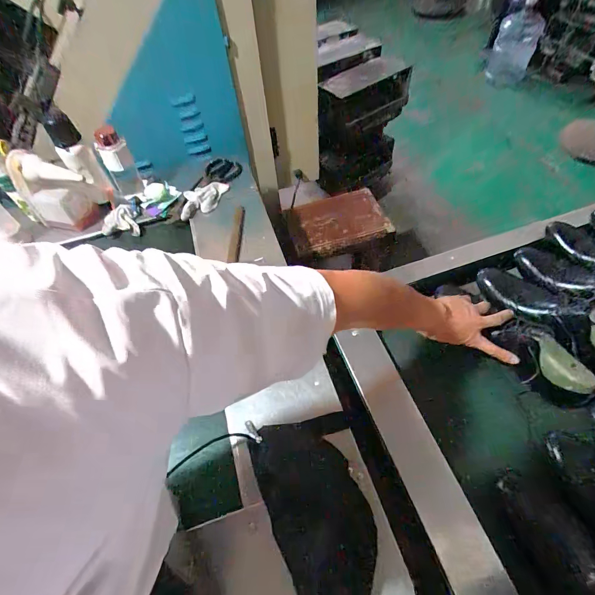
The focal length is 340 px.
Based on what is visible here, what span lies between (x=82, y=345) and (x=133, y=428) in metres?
0.07

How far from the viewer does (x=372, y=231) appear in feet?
4.04

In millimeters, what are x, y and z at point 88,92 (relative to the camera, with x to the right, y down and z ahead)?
(-678, -663, 1114)

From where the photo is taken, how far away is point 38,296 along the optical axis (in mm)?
168

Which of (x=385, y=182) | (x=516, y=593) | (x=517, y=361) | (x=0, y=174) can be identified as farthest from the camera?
(x=385, y=182)

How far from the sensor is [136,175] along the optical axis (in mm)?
936

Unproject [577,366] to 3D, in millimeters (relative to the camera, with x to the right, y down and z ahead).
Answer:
(469, 115, 575)

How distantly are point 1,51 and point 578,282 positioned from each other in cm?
156.4

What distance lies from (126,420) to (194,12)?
720 millimetres

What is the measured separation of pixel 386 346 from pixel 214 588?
0.47m

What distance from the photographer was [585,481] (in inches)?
20.36

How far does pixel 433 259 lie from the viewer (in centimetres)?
82.2

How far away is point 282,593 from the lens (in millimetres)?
498

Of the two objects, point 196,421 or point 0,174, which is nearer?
point 196,421

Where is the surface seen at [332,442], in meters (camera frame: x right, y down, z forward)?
(0.060, 0.251, 0.596)

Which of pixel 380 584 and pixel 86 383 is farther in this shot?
pixel 380 584

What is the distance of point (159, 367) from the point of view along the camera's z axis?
19.8 cm

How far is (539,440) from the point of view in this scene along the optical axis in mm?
565

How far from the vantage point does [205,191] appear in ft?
3.20

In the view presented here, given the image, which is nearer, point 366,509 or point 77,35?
point 366,509

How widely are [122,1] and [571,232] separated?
3.826 feet

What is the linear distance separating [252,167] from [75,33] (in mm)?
591

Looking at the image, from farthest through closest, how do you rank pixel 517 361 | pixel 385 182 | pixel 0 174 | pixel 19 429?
pixel 385 182 → pixel 0 174 → pixel 517 361 → pixel 19 429
